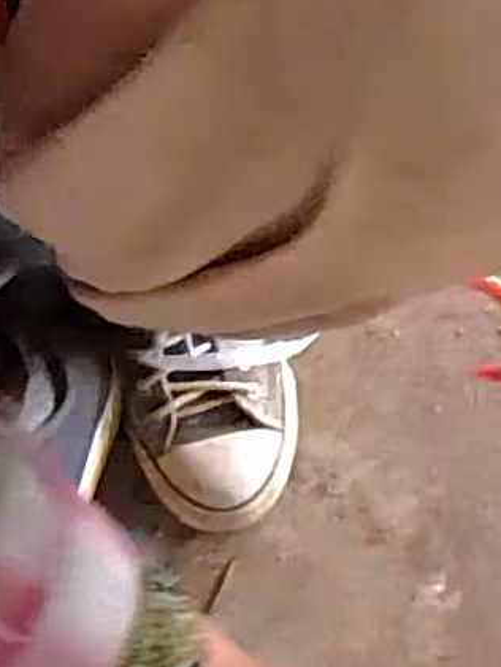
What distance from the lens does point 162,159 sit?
159 mm

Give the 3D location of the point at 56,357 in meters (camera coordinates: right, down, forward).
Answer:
(-0.096, 0.012, 0.435)

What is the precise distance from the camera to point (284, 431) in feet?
1.592

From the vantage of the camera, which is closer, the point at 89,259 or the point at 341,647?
the point at 89,259

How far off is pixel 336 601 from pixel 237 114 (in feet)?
1.259

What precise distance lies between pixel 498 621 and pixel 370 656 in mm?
69

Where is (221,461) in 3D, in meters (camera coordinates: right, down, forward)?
(-0.016, 0.068, 0.473)

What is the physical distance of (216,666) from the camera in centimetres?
27.0

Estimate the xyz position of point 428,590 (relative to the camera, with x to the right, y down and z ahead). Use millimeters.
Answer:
(93, 135, 482)

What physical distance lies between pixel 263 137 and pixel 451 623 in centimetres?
39.2

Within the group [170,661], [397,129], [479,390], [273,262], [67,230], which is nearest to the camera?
[397,129]

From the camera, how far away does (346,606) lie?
0.481 m

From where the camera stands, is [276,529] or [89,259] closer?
[89,259]

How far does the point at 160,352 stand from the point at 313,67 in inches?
13.15

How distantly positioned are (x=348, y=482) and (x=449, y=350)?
3.92 inches

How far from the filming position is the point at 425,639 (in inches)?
18.60

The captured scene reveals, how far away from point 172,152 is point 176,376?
12.42 inches

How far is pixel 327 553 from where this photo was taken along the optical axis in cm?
48.9

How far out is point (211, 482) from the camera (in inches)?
18.54

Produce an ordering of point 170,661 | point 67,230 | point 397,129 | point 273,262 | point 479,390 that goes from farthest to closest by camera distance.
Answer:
point 479,390
point 170,661
point 67,230
point 273,262
point 397,129

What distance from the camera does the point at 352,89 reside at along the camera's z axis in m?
0.136

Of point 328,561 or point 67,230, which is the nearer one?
point 67,230

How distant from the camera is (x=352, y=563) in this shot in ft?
1.599
